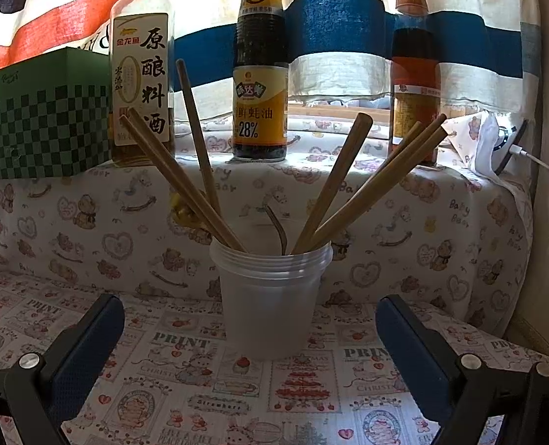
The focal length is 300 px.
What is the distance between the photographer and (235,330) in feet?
0.800

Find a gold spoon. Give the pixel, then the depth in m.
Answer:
[184, 214], 0.202 m

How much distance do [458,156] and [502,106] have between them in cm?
10.5

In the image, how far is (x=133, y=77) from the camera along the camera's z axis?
0.252 meters

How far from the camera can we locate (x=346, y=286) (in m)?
0.318

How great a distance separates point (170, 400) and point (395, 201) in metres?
0.268

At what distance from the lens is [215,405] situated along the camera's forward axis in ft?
0.618

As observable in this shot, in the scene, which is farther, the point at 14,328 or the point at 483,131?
the point at 483,131

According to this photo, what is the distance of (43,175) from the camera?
9.76 inches

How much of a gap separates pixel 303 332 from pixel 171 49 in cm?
30.3

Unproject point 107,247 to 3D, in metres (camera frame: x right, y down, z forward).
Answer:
(-0.178, 0.028, 0.290)

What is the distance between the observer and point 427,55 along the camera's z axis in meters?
0.277

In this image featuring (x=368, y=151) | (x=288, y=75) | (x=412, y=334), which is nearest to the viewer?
(x=412, y=334)

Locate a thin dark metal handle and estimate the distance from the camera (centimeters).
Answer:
(278, 229), 28.7 centimeters

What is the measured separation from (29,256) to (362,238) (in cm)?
40.6

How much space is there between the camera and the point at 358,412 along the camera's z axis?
185 millimetres

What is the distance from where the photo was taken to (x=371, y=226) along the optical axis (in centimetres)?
29.4

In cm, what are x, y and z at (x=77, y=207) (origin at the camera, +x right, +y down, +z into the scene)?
(-20.9, -1.4, 27.4)

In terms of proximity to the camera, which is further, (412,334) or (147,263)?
(147,263)
